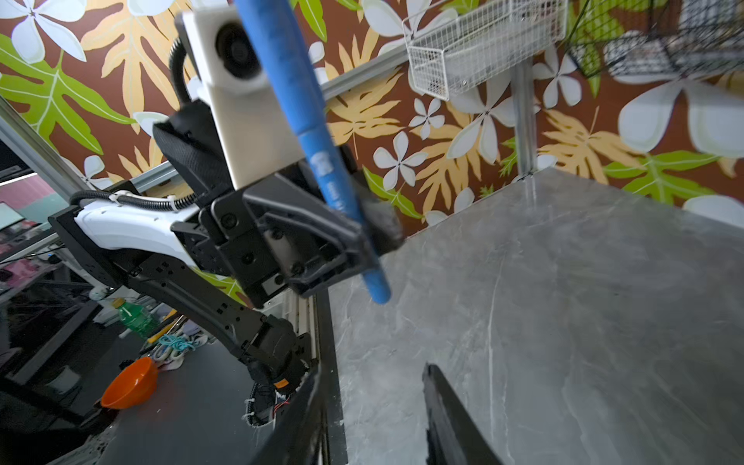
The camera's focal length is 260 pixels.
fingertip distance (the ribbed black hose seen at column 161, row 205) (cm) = 33.4
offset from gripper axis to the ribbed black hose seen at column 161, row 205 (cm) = left: 24.8; down: 2.3
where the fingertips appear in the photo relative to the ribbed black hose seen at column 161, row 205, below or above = below
